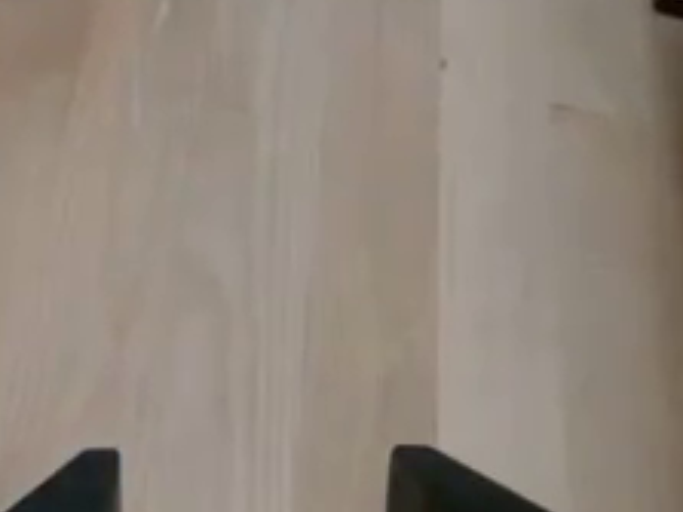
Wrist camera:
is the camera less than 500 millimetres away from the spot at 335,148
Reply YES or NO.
YES
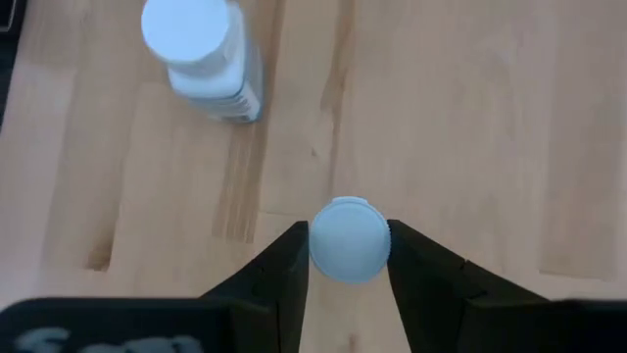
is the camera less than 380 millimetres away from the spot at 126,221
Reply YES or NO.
YES
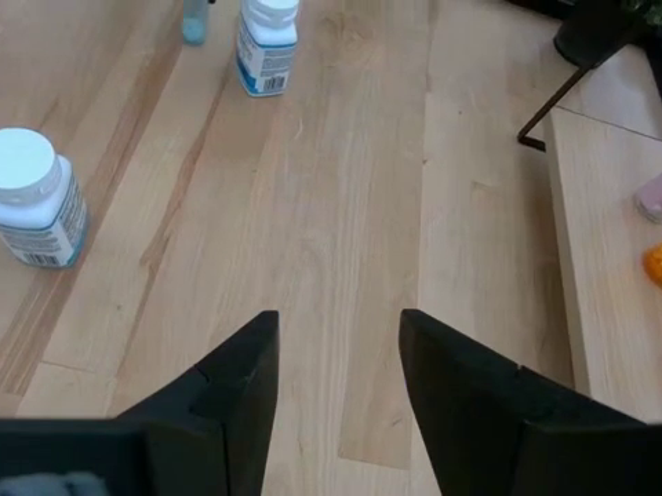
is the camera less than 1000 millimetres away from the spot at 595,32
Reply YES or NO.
YES
